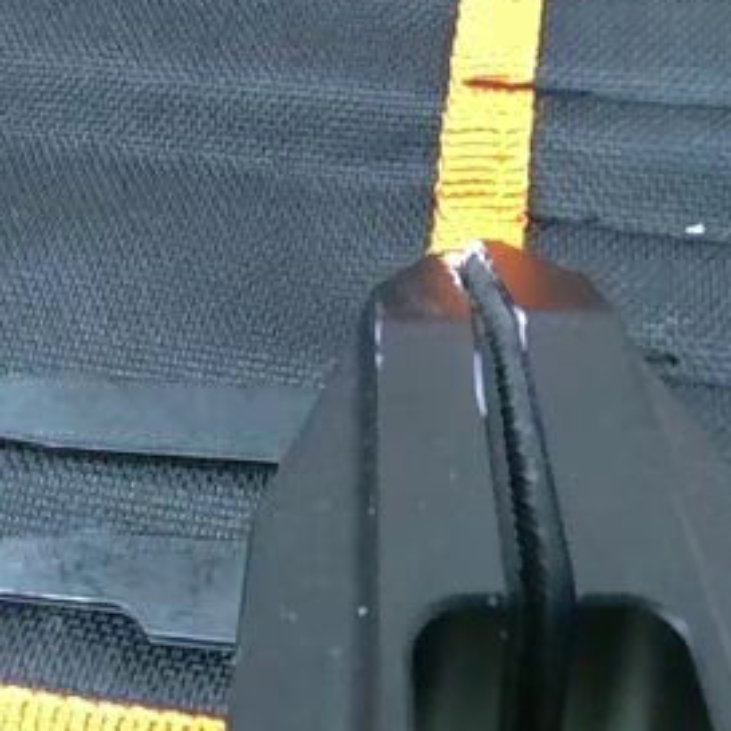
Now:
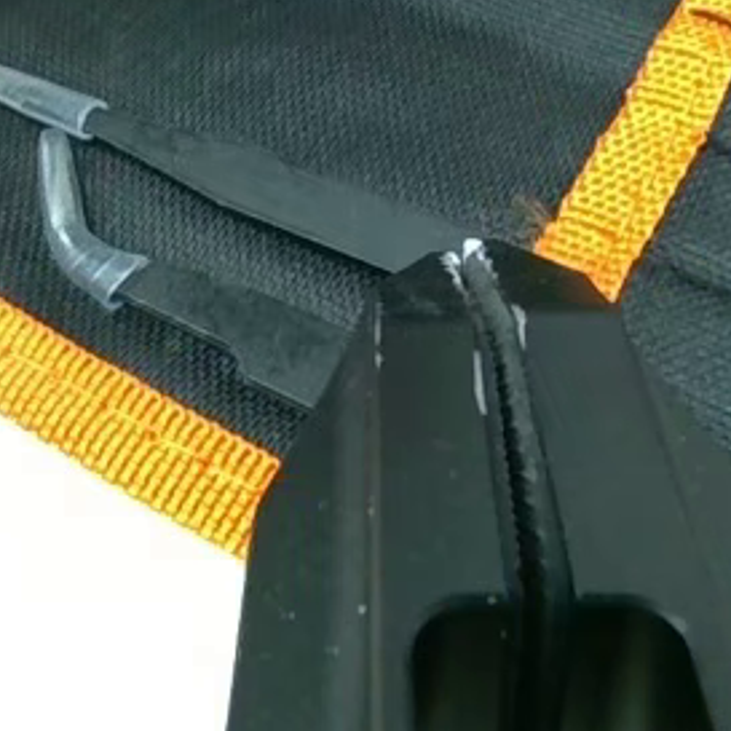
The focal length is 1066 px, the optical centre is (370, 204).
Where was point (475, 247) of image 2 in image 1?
on the gripper
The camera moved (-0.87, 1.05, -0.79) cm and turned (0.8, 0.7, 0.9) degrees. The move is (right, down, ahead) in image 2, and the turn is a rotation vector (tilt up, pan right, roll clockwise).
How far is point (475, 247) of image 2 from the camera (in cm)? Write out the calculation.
Match in image 1: it moves with the camera, so can't triangulate
Depth by eye ≈ 10.0 cm
